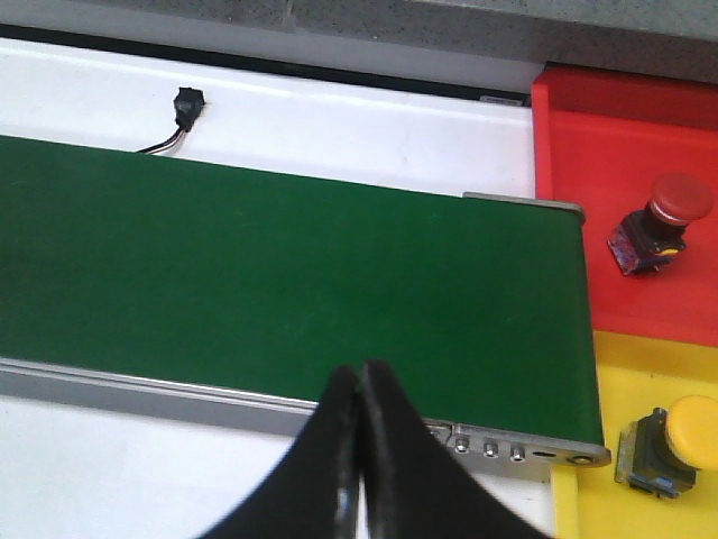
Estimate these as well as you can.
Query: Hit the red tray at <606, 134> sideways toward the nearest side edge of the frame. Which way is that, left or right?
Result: right
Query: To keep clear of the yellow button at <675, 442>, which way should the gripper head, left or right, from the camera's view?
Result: left
